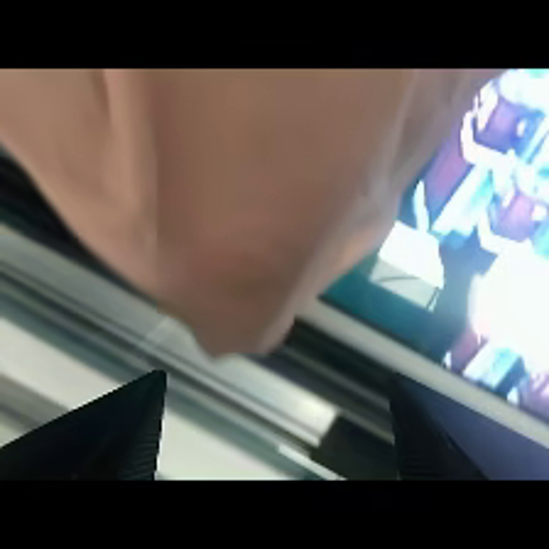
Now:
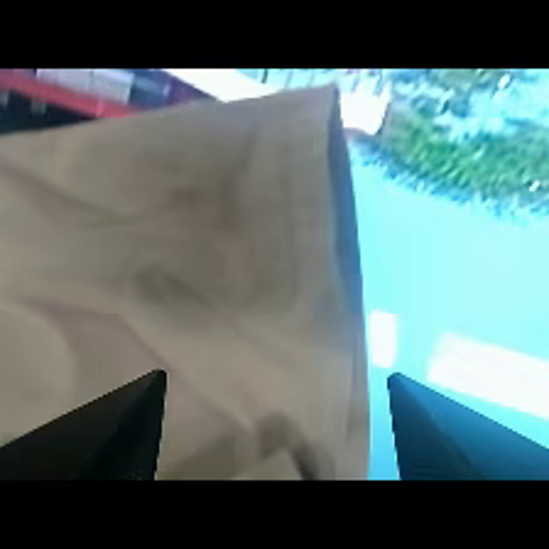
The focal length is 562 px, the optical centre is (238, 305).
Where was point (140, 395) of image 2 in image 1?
on the gripper
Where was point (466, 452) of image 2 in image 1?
on the gripper
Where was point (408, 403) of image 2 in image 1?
on the gripper
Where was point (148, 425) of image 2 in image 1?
on the gripper
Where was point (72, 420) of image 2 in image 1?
on the gripper
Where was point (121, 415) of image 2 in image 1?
on the gripper
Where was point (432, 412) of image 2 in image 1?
on the gripper
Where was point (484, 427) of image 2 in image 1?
on the gripper
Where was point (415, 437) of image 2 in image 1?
on the gripper
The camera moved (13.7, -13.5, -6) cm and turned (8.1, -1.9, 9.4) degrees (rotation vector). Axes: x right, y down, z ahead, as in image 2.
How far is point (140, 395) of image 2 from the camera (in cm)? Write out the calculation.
Same point in image 1: it moves with the camera, so can't triangulate
Depth ≈ 14.5 cm
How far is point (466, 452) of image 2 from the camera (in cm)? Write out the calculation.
Same point in image 1: it moves with the camera, so can't triangulate
Depth ≈ 11.6 cm
